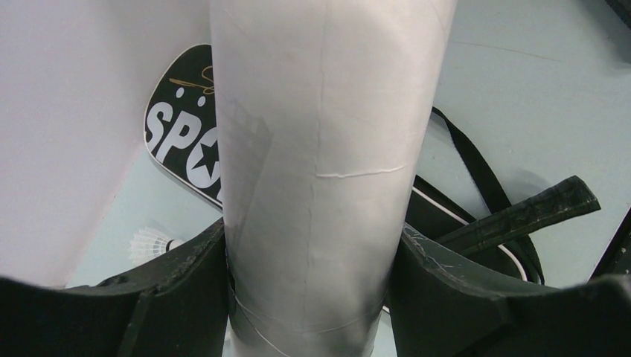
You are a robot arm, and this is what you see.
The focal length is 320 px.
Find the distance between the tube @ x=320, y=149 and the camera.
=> 7.1 centimeters
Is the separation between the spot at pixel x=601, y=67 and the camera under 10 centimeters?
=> nope
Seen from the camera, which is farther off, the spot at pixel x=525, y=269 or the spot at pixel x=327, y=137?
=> the spot at pixel x=525, y=269
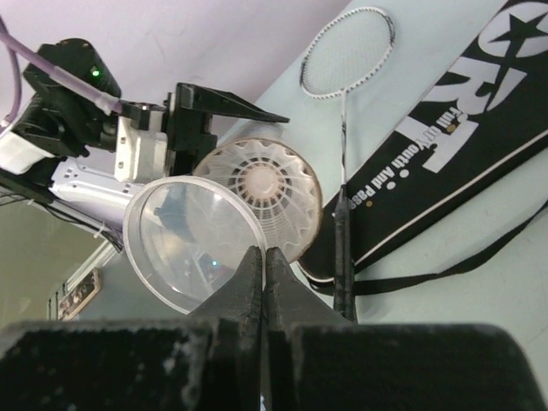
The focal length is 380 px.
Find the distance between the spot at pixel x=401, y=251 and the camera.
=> 47.8 centimeters
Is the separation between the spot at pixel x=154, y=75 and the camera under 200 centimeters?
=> yep
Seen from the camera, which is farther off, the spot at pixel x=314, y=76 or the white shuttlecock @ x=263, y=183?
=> the spot at pixel x=314, y=76
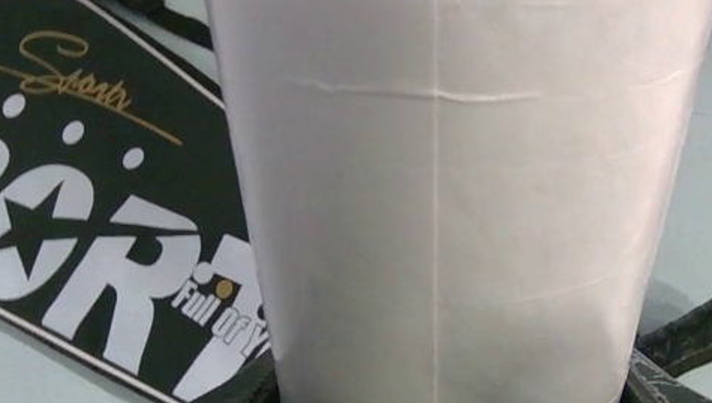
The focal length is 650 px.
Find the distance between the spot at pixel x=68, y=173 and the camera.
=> 50.6 centimeters
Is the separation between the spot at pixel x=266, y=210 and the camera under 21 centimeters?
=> yep
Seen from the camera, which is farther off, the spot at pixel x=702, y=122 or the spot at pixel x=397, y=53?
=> the spot at pixel x=702, y=122
